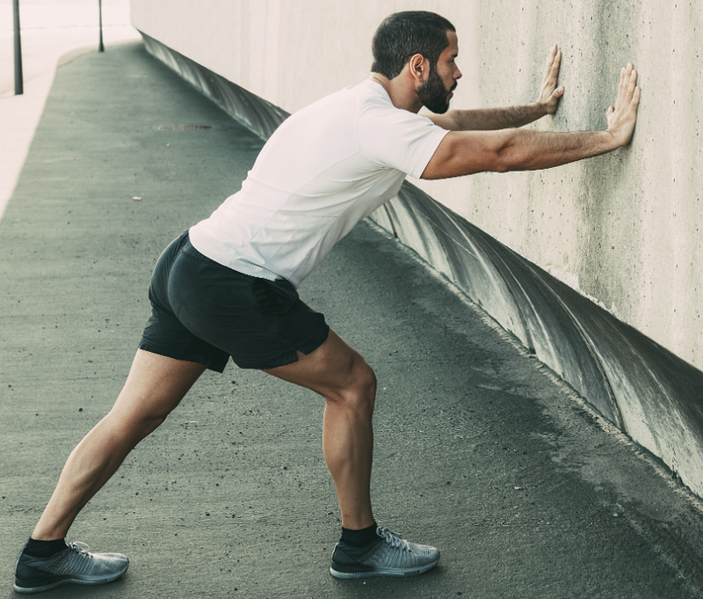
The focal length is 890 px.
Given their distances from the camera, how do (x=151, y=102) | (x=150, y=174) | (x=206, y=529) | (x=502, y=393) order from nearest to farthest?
(x=206, y=529) → (x=502, y=393) → (x=150, y=174) → (x=151, y=102)

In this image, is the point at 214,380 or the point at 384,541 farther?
the point at 214,380

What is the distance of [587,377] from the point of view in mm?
4547

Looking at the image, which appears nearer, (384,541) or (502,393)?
(384,541)

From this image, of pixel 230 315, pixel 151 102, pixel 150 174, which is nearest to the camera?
pixel 230 315

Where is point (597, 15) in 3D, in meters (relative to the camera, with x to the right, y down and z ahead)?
(0.96, -1.10, 3.47)

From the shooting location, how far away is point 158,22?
896 inches

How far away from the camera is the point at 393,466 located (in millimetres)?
4070

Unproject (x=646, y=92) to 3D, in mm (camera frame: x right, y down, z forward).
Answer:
(1041, -729, 3156)

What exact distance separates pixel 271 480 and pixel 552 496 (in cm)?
122

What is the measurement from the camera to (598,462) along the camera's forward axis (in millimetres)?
4031

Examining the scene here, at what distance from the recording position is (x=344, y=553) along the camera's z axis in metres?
3.28

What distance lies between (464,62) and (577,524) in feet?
8.45

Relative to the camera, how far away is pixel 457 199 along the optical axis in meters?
5.08

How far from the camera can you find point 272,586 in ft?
10.6

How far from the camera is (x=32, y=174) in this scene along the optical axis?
34.8 ft

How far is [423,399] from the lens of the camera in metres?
4.77

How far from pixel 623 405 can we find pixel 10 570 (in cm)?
273

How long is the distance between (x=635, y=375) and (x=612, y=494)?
53 centimetres

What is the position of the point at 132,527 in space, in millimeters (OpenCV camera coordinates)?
(-883, 917, 3600)

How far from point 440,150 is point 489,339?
2.98 metres

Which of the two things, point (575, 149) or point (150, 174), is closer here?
point (575, 149)

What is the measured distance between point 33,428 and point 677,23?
11.2 feet
